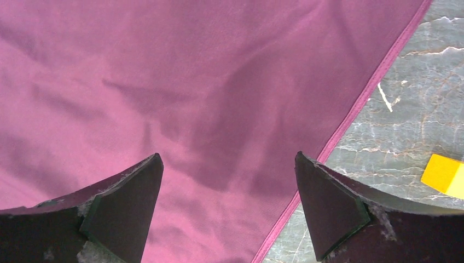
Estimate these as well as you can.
Fingertips to the small yellow cube, what's the distance?
A. 421 mm
B. 668 mm
C. 168 mm
D. 266 mm
Answer: C
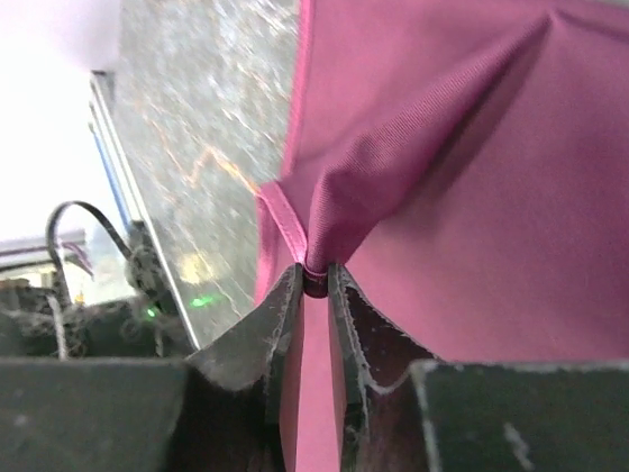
Fingertips to the cloth at pixel x=539, y=178, what's the distance?
A. 316 mm
B. 147 mm
C. 32 mm
D. 69 mm
Answer: D
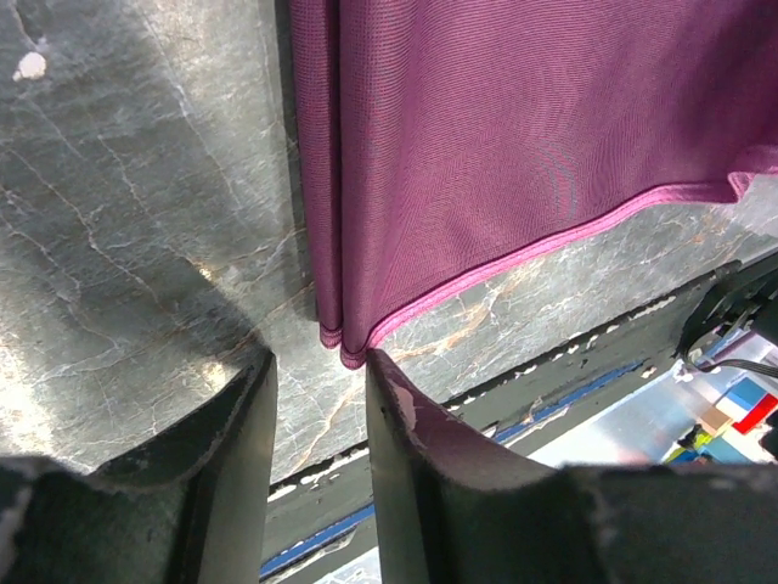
Fingertips to the cloth at pixel x=511, y=118, what's the distance?
A. 131 mm
B. 32 mm
C. 82 mm
D. 51 mm
Answer: C
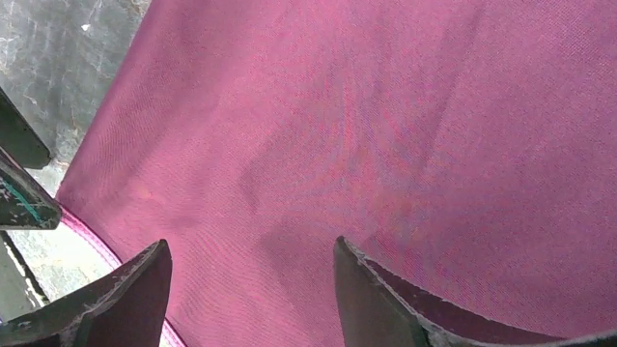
Fingertips to the cloth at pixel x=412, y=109, what's the distance?
A. 114 mm
B. 171 mm
C. 51 mm
D. 76 mm
Answer: D
